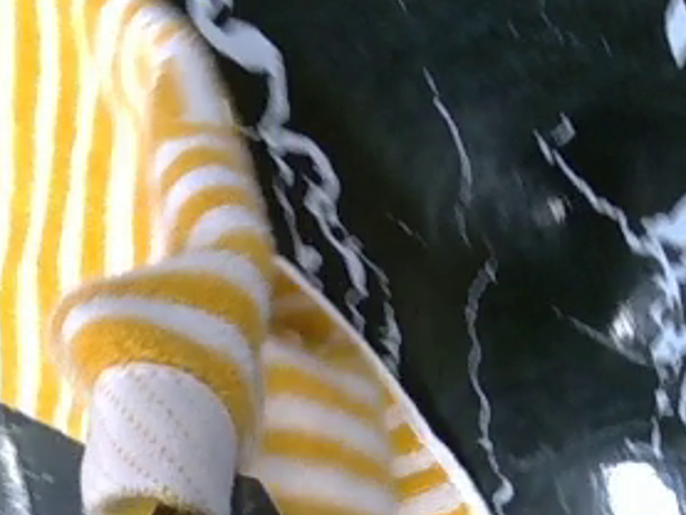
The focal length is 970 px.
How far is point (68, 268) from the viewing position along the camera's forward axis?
1.054ft

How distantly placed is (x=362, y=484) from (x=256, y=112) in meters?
0.125

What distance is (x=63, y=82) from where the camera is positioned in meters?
0.315

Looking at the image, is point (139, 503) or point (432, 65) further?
point (432, 65)

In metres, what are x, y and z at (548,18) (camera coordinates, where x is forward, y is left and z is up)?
(0.300, -0.059, 0.068)

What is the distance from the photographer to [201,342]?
151 mm

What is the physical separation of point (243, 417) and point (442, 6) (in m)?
0.193

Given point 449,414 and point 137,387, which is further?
point 449,414

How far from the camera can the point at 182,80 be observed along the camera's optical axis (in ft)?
0.963

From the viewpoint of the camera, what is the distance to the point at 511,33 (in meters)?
0.302

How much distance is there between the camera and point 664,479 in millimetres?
300

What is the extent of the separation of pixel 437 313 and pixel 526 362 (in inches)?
1.23

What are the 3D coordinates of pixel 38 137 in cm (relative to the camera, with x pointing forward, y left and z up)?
(32.1, 10.2, 4.0)

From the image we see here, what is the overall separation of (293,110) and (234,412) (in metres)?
0.187

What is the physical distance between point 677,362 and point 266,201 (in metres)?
0.135

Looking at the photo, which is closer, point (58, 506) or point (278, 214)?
point (278, 214)

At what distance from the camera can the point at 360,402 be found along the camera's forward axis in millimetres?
295

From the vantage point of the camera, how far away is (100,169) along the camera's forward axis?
0.313 metres

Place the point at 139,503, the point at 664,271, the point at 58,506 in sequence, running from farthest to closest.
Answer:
the point at 58,506 → the point at 664,271 → the point at 139,503

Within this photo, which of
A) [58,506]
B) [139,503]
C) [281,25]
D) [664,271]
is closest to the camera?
[139,503]

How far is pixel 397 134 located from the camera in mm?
311

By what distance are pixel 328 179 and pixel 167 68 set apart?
6.2cm

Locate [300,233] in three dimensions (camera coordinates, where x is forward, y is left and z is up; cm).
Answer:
(31.9, 1.4, 0.7)
